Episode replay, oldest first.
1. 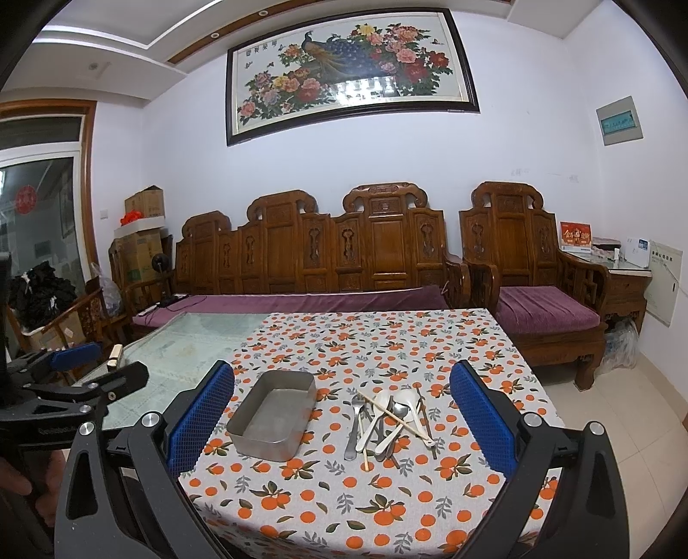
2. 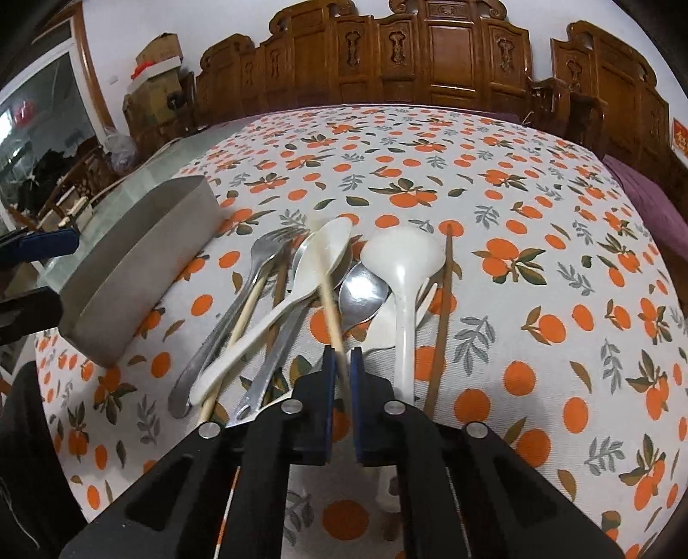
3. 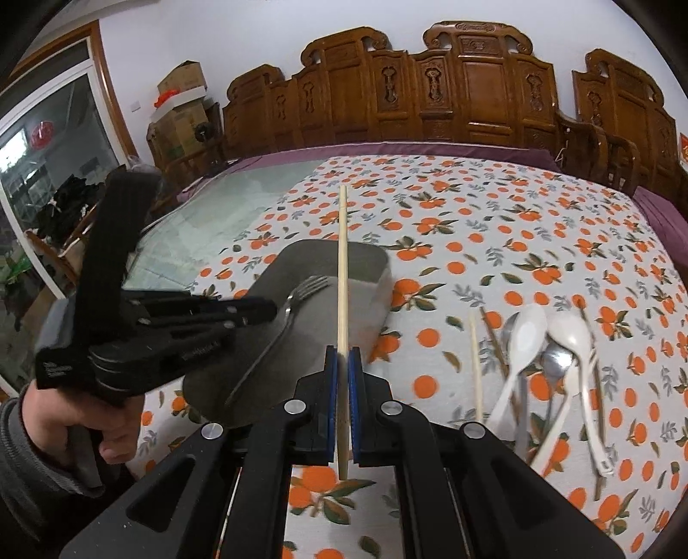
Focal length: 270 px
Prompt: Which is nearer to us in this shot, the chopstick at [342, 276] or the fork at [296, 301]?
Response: the chopstick

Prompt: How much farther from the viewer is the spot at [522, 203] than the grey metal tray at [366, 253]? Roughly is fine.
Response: 9 cm

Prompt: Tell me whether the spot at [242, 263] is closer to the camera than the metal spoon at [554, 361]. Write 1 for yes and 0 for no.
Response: 0

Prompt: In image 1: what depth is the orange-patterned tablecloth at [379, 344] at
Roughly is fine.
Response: 74 cm

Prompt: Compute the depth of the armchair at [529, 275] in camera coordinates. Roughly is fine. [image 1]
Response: 134 cm

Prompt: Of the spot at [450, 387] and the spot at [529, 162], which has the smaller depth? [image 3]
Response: the spot at [450, 387]

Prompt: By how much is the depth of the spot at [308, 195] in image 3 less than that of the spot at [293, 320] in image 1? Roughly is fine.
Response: 45 cm

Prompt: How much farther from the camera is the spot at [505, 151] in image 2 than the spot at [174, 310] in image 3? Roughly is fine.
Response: 12 cm

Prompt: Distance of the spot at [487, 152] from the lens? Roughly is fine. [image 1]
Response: 132 cm

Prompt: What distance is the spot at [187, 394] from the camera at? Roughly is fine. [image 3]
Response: 18 cm

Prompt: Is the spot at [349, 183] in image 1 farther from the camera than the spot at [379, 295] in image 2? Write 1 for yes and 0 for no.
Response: 1

